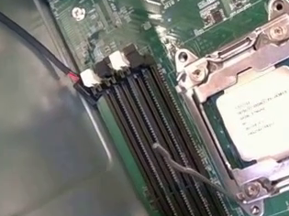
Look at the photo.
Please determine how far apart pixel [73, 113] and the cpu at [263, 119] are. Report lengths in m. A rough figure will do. 0.11 metres
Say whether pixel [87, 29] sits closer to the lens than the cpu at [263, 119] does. nope
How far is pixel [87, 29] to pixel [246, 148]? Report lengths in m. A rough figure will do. 0.12 metres
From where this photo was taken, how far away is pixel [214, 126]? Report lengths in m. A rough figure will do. 0.19 metres
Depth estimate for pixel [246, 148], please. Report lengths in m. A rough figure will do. 0.18 metres
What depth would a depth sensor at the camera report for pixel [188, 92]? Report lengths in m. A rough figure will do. 0.20 metres
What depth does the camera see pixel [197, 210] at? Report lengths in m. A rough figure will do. 0.21 metres
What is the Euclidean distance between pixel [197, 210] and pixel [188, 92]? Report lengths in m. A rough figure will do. 0.07 metres
